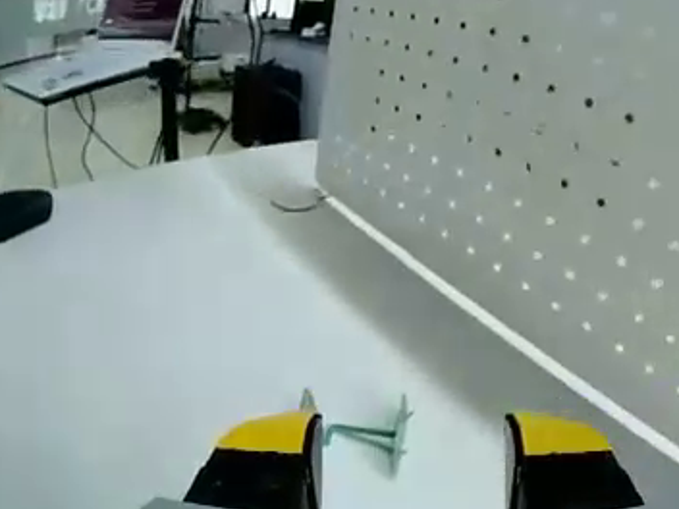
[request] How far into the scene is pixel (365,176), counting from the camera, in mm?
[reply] 372
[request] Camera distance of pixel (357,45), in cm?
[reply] 33.4
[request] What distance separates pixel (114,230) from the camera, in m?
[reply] 0.358
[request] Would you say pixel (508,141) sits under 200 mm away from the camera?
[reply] no
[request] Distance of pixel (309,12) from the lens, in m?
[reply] 2.445
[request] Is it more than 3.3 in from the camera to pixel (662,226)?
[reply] yes
